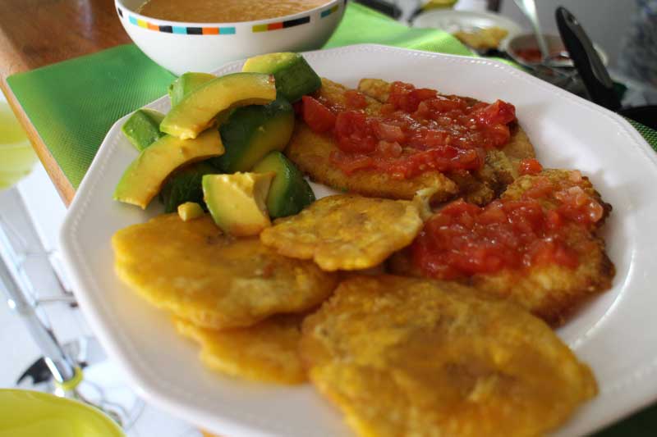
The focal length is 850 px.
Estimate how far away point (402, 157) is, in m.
0.48
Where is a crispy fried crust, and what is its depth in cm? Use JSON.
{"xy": [389, 187], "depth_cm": 46.8}
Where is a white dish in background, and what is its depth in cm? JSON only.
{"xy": [466, 21], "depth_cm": 82.1}
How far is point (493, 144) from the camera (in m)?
0.49
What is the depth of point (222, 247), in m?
0.41
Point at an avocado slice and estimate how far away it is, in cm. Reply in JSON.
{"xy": [217, 102], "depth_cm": 45.4}
